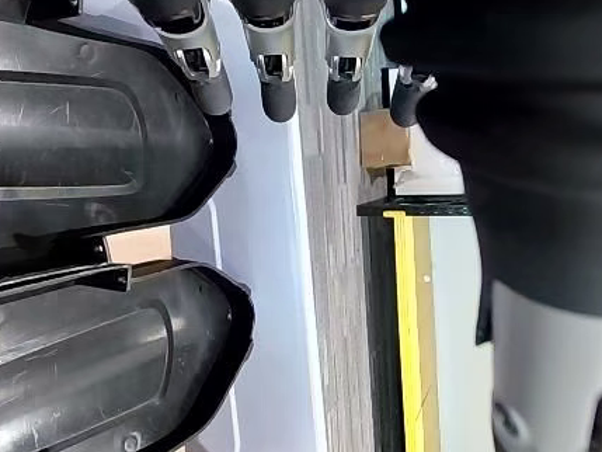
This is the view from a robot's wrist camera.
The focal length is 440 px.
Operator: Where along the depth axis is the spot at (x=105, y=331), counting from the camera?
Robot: about 0.318 m
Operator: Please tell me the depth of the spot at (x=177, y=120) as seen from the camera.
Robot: about 0.403 m
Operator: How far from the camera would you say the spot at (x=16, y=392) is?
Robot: about 0.278 m
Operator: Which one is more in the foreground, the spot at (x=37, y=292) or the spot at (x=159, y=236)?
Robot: the spot at (x=37, y=292)
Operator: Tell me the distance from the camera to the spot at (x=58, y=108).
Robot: about 0.296 m
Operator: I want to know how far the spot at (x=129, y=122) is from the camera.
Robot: about 0.355 m
